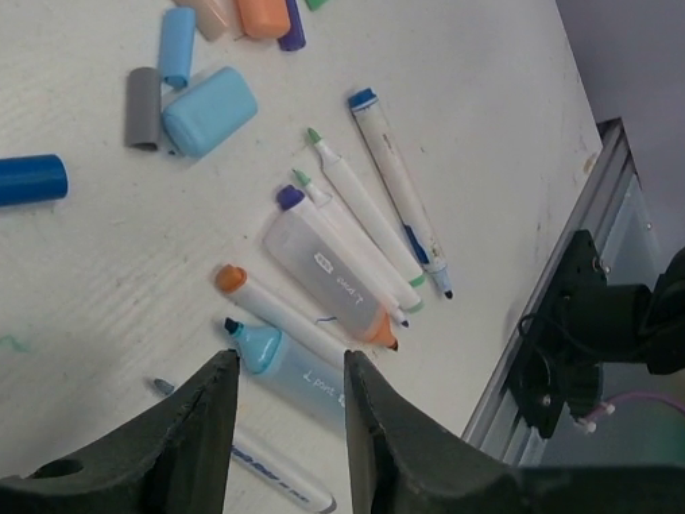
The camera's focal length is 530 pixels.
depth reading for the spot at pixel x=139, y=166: 20.3cm
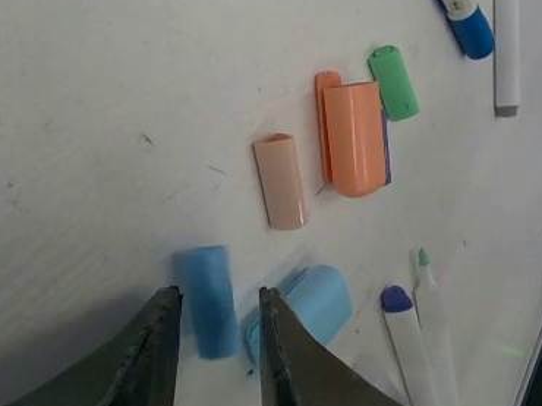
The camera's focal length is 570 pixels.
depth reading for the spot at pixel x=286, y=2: 19.0cm
